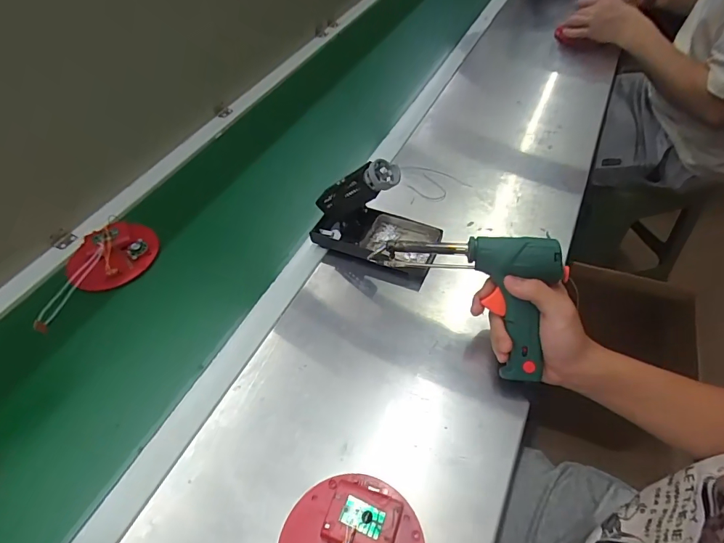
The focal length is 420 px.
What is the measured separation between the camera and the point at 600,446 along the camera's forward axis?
1.071m

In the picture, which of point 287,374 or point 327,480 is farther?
point 287,374

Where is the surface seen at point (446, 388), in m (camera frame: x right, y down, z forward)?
(0.090, 0.125, 0.436)

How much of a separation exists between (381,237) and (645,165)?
73.0cm

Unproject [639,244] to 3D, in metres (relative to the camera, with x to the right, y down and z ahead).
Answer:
(0.879, -0.086, 1.295)

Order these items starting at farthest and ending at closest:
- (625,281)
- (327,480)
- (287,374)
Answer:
(625,281)
(287,374)
(327,480)

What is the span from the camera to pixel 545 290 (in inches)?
15.31

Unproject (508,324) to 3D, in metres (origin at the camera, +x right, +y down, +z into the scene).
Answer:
(0.148, 0.053, 0.413)

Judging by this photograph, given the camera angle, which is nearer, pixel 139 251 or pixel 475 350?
pixel 475 350

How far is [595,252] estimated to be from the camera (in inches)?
47.58

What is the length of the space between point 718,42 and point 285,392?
36.56 inches

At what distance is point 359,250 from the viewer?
0.550 metres

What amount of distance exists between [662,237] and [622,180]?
458mm

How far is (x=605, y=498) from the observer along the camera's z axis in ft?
1.540

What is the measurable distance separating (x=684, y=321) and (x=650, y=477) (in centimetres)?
40.0

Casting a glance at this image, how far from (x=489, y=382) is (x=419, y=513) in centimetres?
15.2

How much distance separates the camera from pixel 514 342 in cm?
40.9

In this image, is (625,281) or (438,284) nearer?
(438,284)

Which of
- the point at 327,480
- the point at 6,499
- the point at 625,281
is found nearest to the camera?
the point at 327,480

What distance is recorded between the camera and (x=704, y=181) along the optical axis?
3.346ft

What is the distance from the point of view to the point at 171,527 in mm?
371

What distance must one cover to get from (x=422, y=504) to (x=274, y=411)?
172mm

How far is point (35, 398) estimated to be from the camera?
0.533 metres
